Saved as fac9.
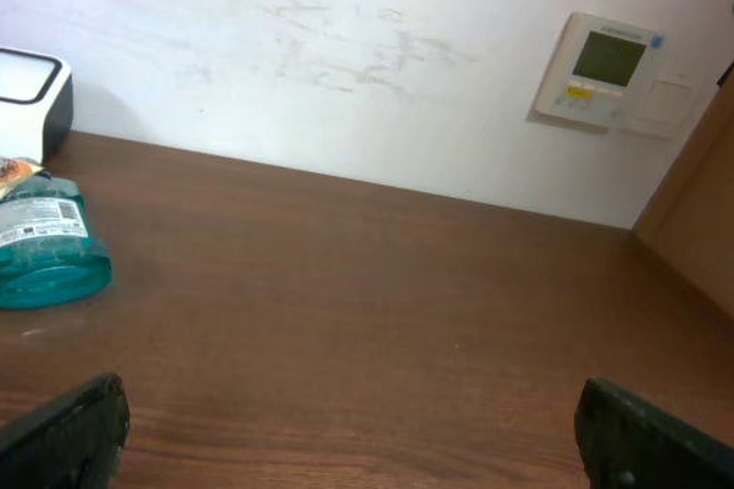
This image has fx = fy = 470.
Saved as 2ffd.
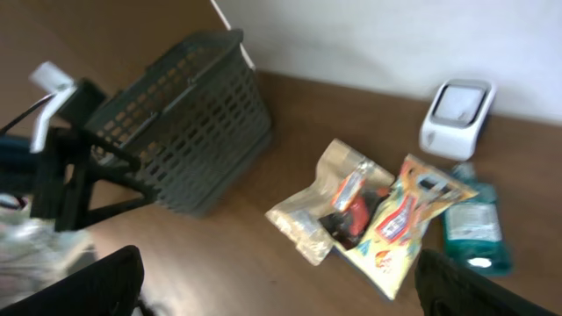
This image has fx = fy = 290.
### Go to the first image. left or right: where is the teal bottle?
Left.

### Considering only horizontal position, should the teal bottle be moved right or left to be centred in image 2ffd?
Left.

